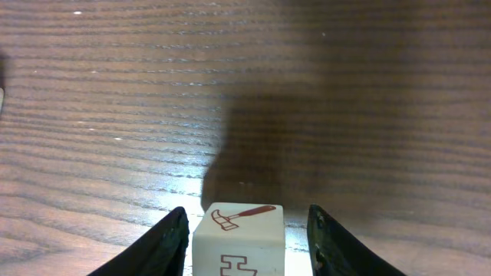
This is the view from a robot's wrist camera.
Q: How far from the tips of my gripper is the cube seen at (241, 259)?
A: I'd put it at 1.9 cm.
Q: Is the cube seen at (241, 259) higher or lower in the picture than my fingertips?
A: The cube seen at (241, 259) is lower in the picture.
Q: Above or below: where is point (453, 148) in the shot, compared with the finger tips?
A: In the shot, point (453, 148) is above the finger tips.
